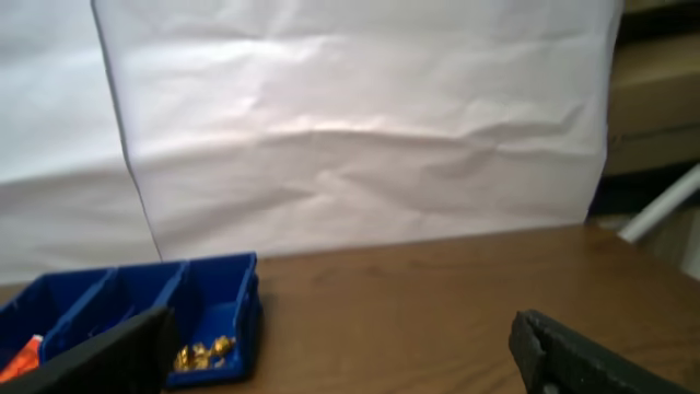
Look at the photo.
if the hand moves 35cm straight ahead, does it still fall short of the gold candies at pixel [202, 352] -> No.
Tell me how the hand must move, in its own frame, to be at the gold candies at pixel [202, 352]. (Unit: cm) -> In the end effector's own frame, reaching the gold candies at pixel [202, 352] takes a move of 17.6cm left, 28.5cm down and 20.9cm forward.
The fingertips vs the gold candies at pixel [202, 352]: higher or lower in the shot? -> In the shot, the fingertips appear higher than the gold candies at pixel [202, 352].
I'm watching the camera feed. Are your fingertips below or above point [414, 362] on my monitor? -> The fingertips appear above point [414, 362] in the photo.
